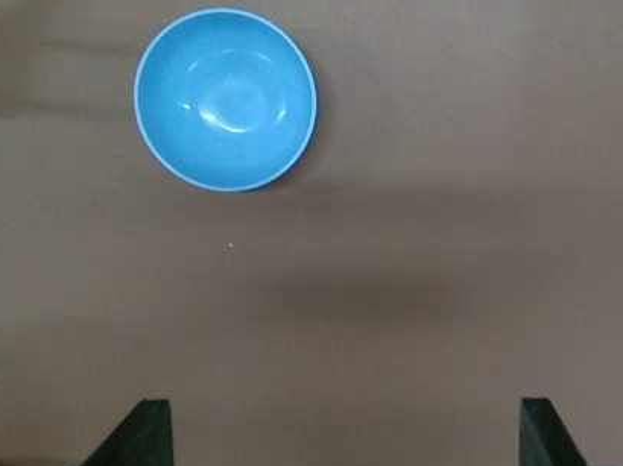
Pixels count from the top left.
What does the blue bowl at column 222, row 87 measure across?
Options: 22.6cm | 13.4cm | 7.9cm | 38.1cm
13.4cm

